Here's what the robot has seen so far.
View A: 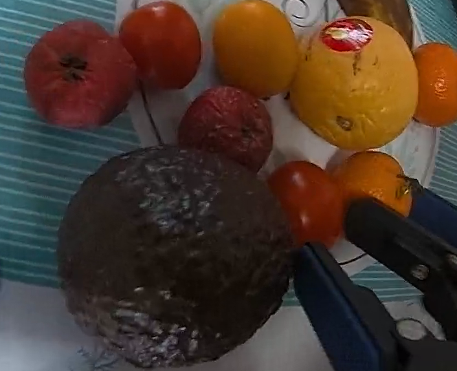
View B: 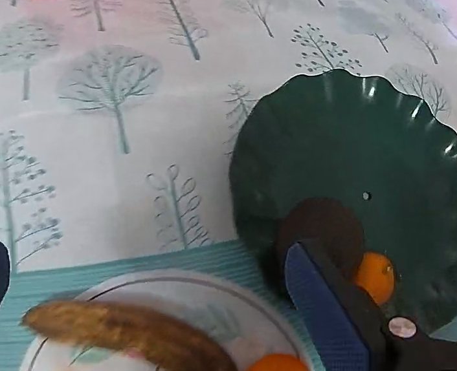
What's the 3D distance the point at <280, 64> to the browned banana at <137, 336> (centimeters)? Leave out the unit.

28.8

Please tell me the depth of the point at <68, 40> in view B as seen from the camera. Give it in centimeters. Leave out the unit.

36.4

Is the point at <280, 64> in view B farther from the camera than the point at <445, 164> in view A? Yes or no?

yes

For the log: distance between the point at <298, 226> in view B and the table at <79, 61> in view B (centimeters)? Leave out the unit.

25.9

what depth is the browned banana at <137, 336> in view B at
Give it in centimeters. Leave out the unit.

22.2

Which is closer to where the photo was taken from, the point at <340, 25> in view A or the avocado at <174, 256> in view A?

avocado at <174, 256> in view A

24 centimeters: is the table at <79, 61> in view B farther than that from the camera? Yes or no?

yes

